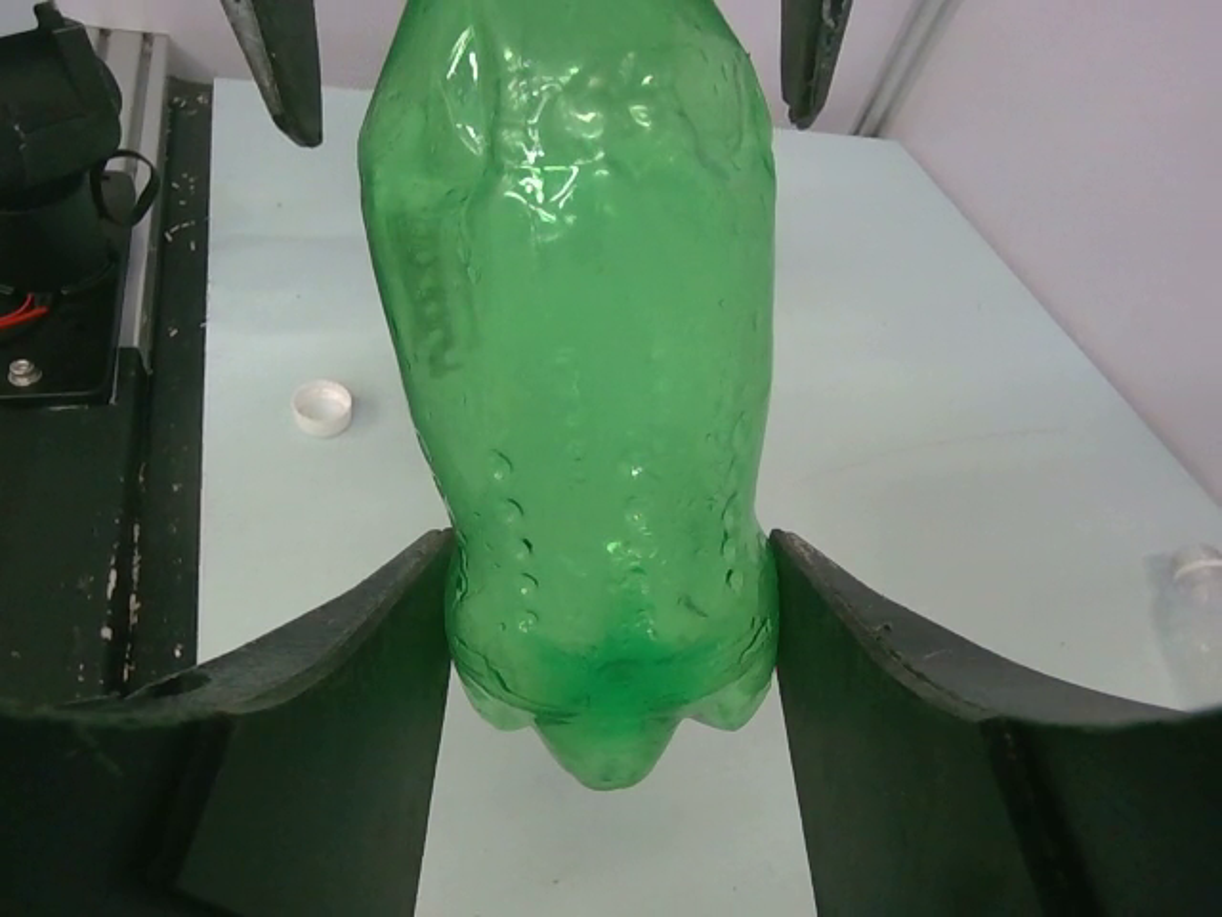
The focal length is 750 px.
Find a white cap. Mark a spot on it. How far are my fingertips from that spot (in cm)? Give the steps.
Where the fingertips would meet: pixel (613, 547), depth: about 14.9 cm
White cap: pixel (319, 402), depth: about 41.9 cm
Forward = object depth - fingertip depth = 41.9 - 14.9 = 27.0 cm
Right of the fingertips: about -16.7 cm
Down from the fingertips: about -5.1 cm
Straight-line distance = sqrt(forward^2 + right^2 + down^2) = sqrt(27.0^2 + (-16.7)^2 + (-5.1)^2) = 32.2 cm
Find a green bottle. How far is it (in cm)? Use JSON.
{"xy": [569, 180], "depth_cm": 9.3}
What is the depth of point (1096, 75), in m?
0.64
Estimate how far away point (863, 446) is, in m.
0.52
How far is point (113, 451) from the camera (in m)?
0.37
